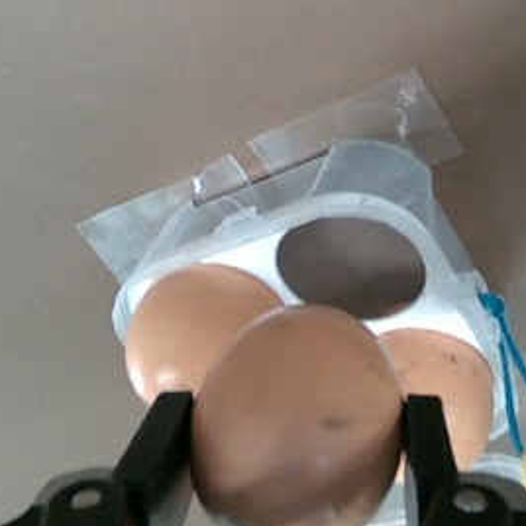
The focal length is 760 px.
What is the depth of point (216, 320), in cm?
19.1
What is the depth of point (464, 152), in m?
0.216
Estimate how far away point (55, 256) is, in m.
0.260
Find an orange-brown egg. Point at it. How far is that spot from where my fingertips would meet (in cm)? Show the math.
Where the fingertips would meet: at (302, 436), depth ~ 16.4 cm
Orange-brown egg: at (436, 364), depth ~ 20.4 cm
Forward = object depth - fingertip depth = 20.4 - 16.4 = 4.0 cm
Right of the fingertips ~ 3.4 cm
Down from the fingertips ~ -0.5 cm
Total distance = sqrt(forward**2 + right**2 + down**2) = sqrt(4.0**2 + 3.4**2 + (-0.5)**2) = 5.3 cm
